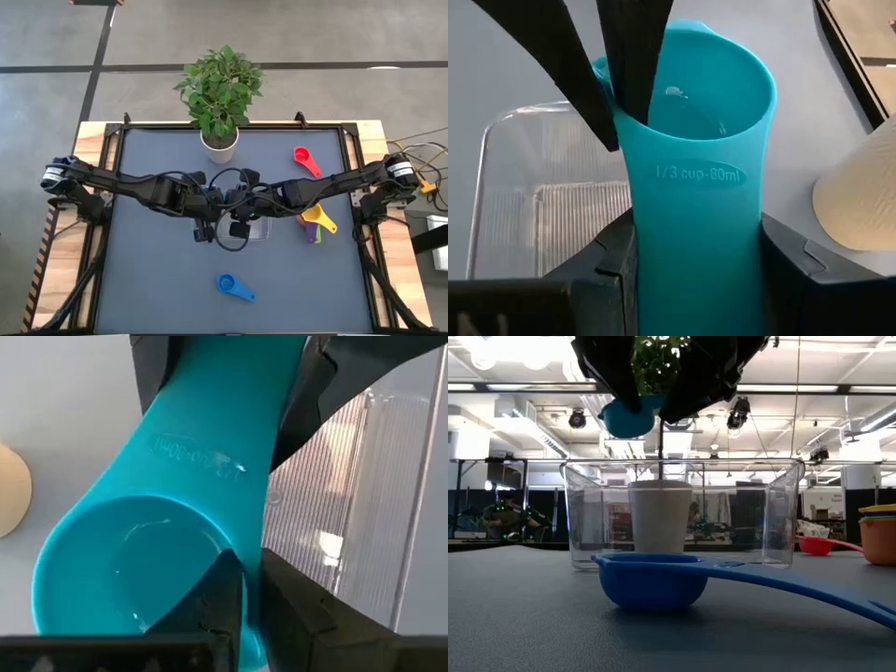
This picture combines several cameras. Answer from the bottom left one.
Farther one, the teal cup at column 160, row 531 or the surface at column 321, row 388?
The teal cup at column 160, row 531

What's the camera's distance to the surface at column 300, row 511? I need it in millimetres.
275 millimetres

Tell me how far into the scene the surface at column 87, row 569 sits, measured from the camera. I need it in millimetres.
105 millimetres

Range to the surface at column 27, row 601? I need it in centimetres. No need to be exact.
31 centimetres

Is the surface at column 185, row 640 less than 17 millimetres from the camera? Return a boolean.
False

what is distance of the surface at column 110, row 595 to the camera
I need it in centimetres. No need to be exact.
11 centimetres

